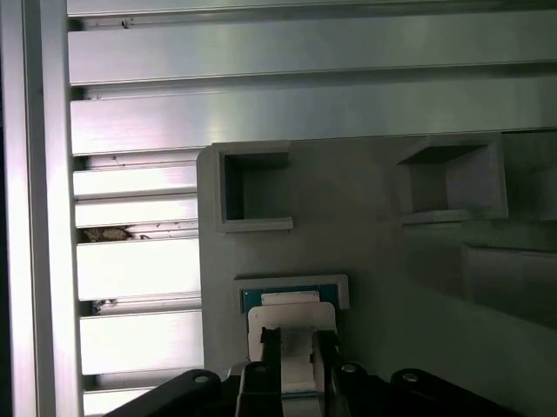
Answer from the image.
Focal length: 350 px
(1) Say the depth of point (203, 107). (Unit: inches) Round it. Digits only.
Solution: 8
(2) distance from camera to point (358, 344)? (Unit: inches) Round it. Digits only.
Solution: 7
(3) What's the camera's distance to point (248, 288)? (Unit: inches) Round it. Digits only.
Solution: 7
(4) How far off is point (43, 216) from whoever took this picture? (Unit: inches) Round it. Digits only.
Solution: 7
